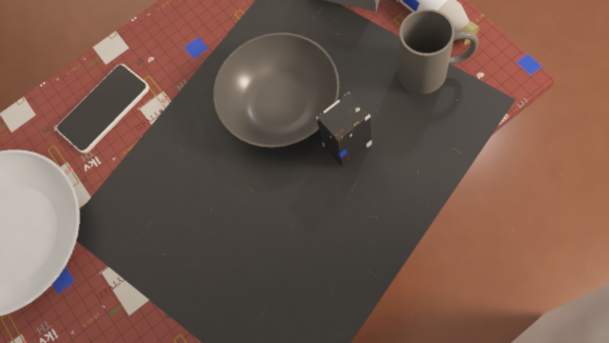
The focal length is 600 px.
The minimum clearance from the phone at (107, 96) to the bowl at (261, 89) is 13 cm.
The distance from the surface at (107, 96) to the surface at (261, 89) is 24 cm.
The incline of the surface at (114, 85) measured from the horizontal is 0 deg.
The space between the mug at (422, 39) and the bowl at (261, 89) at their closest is 9 cm.
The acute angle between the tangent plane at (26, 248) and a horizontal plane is 0 deg.
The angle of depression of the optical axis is 69 deg.
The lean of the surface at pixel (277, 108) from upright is 90 deg.
